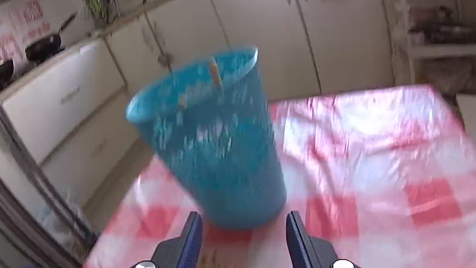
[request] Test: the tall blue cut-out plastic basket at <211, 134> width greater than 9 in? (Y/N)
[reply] N
